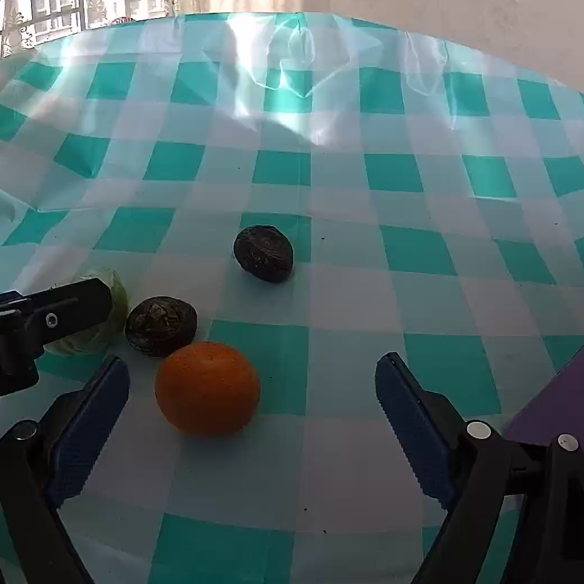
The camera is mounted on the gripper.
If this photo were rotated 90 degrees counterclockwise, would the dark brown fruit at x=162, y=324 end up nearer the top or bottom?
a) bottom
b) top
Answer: a) bottom
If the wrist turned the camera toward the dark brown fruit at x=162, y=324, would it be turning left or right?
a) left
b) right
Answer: a) left
